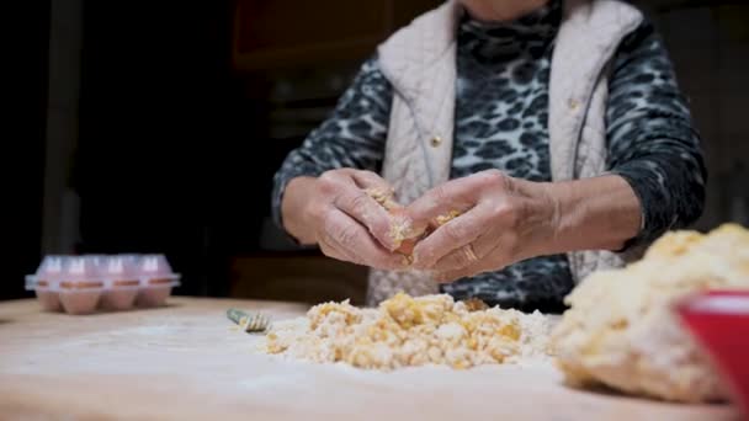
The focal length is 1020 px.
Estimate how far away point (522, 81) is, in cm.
148.9
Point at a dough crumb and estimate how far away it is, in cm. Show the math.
Pixel: (413, 335)
Edges: (267, 335), (546, 335)
Size in pixels = 546 − 267 = 279 px
True size ≈ 28.6 cm
Distance = focal length × true size / size in pixels = 1020 × 28.6 / 279 = 104.6 cm
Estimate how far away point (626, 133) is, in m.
1.376
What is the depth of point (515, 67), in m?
1.498
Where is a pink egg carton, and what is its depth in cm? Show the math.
Pixel: (102, 282)
Edges: (26, 286), (179, 280)
Size in pixels = √((179 − 26)² + (286 − 280)²) = 153 px
True size ≈ 21.3 cm
Distance = focal length × true size / size in pixels = 1020 × 21.3 / 153 = 142.0 cm
